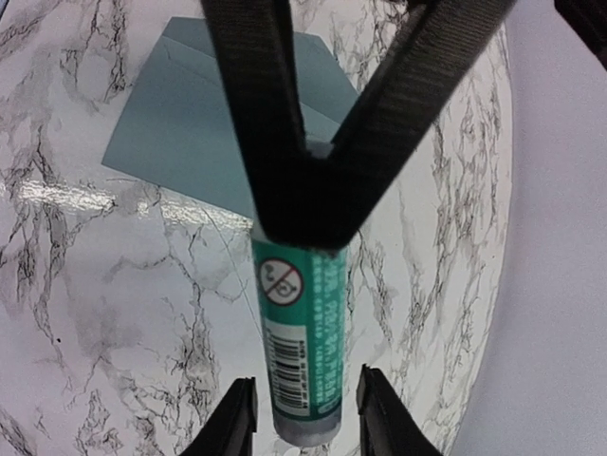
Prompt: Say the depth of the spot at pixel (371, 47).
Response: 12.3 in

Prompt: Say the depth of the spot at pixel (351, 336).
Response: 12.8 in

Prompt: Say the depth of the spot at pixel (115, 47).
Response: 7.7 in

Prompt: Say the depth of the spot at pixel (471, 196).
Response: 16.6 in

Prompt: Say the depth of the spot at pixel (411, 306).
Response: 14.6 in

